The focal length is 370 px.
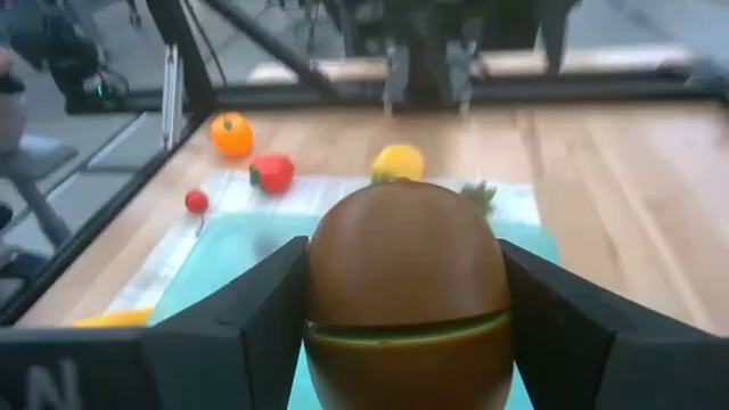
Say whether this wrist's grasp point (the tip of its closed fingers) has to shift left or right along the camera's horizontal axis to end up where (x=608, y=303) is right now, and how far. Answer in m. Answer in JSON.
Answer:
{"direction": "right", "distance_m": 0.034}

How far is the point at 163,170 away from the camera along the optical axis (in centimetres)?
49.6

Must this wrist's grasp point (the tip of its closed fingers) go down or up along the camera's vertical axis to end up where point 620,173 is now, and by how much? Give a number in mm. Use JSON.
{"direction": "up", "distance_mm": 49}

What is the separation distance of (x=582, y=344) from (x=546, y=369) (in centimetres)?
1.6

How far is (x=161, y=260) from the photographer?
36.0 centimetres

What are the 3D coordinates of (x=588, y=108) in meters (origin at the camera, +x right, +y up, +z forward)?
(0.295, 0.123, 0.478)

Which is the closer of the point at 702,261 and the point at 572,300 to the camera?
the point at 572,300

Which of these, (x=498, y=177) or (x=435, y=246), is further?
(x=498, y=177)

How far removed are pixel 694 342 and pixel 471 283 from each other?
36 millimetres

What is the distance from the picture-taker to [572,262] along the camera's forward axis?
1.004 feet

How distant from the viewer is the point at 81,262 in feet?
1.247

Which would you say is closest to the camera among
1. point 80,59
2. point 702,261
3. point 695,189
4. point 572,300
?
point 572,300

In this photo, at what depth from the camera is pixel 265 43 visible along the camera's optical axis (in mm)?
515

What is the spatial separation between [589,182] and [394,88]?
0.284 meters

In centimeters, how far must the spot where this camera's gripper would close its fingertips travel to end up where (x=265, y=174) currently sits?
30.6

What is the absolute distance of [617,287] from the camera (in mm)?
283

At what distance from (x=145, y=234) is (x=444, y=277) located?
413 mm

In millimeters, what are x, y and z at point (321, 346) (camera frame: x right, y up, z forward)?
(-9, -32, 81)

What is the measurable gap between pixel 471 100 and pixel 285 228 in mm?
346

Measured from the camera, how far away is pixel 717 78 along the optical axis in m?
0.456

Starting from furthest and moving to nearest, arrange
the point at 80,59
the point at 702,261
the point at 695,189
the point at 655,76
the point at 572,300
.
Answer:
the point at 80,59 > the point at 655,76 > the point at 695,189 > the point at 702,261 > the point at 572,300

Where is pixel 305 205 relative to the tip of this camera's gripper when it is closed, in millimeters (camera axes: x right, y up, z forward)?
(-72, 16, 289)

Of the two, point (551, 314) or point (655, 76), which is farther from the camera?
point (655, 76)

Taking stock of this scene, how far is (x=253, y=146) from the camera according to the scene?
0.509m

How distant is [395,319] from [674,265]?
1.073 ft

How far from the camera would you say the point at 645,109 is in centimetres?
45.9

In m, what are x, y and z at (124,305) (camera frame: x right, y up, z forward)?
(-0.208, -0.090, 0.319)
